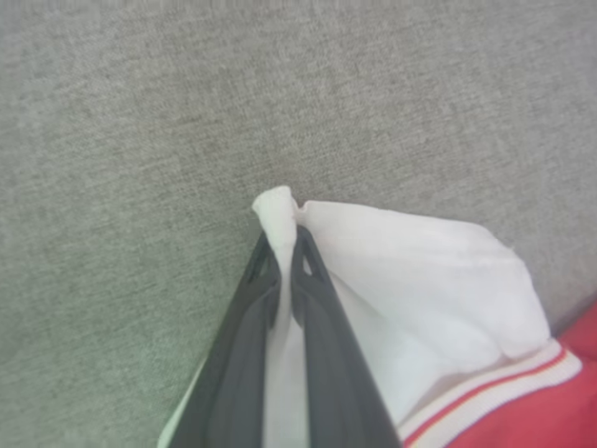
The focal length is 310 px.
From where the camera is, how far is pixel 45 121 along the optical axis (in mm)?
95

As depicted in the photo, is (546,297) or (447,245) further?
(546,297)

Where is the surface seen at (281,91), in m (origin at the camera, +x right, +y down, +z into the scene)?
(-0.006, -0.046, 0.103)

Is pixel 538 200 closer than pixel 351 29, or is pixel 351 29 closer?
pixel 351 29

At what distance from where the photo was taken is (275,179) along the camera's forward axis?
0.107m

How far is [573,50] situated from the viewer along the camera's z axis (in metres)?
0.118

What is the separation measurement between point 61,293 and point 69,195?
0.034 metres

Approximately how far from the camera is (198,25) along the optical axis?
0.097 metres

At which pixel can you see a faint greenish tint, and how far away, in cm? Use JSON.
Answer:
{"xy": [86, 374], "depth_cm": 10.8}

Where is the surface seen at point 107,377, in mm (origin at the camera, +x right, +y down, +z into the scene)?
(-69, 55, 109)

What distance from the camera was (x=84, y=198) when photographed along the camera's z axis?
0.327 feet

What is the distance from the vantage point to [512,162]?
0.393 ft

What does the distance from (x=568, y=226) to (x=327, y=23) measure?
13.0cm

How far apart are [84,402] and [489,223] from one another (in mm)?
168

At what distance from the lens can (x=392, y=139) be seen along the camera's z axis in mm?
111

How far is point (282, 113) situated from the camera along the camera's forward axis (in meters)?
0.104

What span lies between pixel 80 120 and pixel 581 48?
19.4 cm
